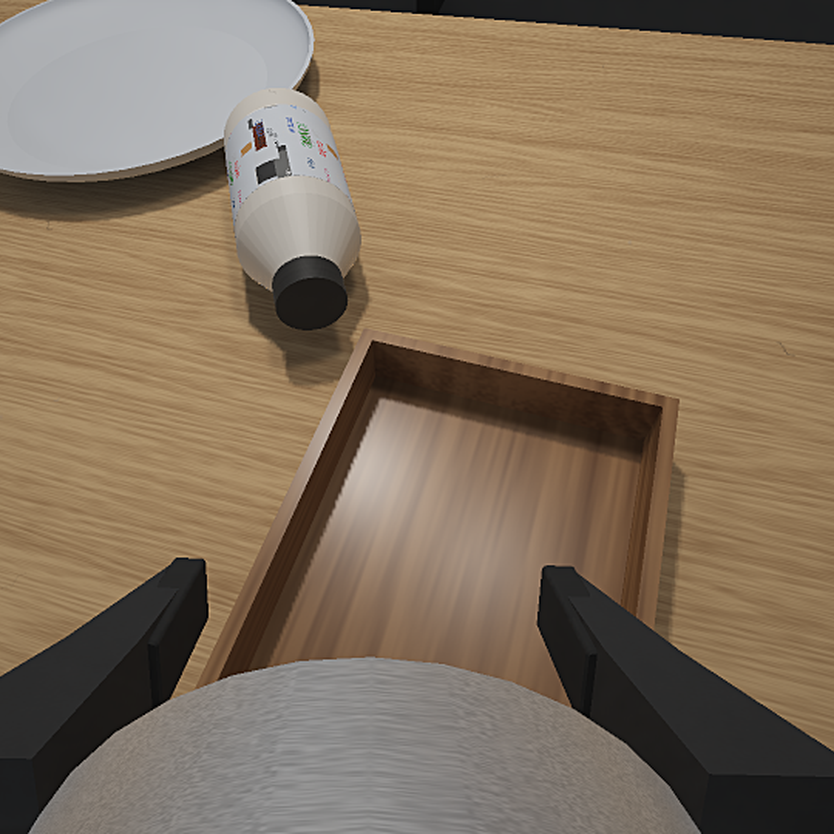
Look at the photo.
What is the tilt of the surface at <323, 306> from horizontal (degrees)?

90

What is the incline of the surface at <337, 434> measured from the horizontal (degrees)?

89

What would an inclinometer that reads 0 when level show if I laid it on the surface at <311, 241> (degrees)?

36

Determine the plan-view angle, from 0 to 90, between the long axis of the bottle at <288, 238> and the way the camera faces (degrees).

13

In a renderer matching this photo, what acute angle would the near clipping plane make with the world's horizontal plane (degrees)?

34

